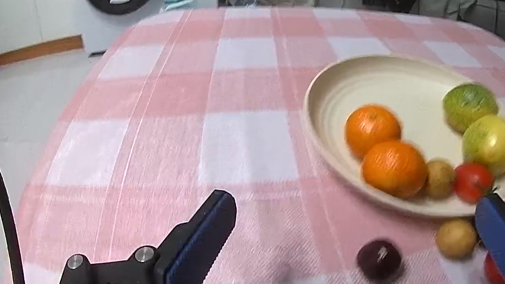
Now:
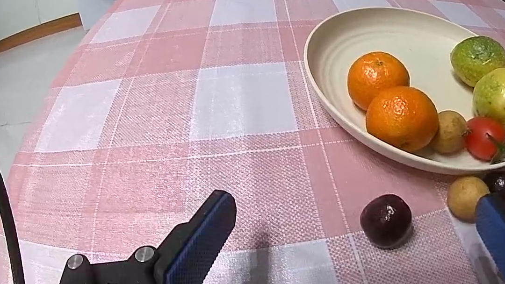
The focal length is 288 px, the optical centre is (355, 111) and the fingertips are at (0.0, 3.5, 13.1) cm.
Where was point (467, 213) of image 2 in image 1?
[453, 253]
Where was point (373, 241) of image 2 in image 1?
[368, 278]
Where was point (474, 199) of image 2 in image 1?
[459, 240]
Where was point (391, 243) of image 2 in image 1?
[384, 280]
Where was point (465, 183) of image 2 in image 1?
[451, 226]
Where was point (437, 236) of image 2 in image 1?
[426, 273]
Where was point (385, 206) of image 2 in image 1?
[378, 248]
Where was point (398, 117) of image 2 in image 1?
[390, 169]
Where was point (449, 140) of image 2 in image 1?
[438, 187]
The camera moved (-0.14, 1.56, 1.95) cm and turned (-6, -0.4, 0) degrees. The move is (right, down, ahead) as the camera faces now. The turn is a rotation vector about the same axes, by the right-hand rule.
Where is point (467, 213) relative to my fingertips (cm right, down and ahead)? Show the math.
Same point in image 1: (453, 253)
Lens distortion: too large to triangulate
Estimated depth ≈ 17.2 cm
Right of the camera ≈ 7.5 cm
Down from the camera ≈ 6.8 cm
Offset = (right, down, depth) − fingertips = (7.5, 6.8, 17.2) − (0.0, 3.5, 13.1) = (7.5, 3.3, 4.1) cm
Between the fingers? no
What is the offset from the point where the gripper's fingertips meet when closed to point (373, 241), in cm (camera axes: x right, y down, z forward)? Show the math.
Same point in image 1: (368, 278)
Lens distortion: too large to triangulate
Estimated depth ≈ 15.4 cm
Right of the camera ≈ 1.1 cm
Down from the camera ≈ 7.5 cm
Offset = (right, down, depth) − fingertips = (1.1, 7.5, 15.4) − (0.0, 3.5, 13.1) = (1.1, 4.0, 2.3) cm
Between the fingers? no
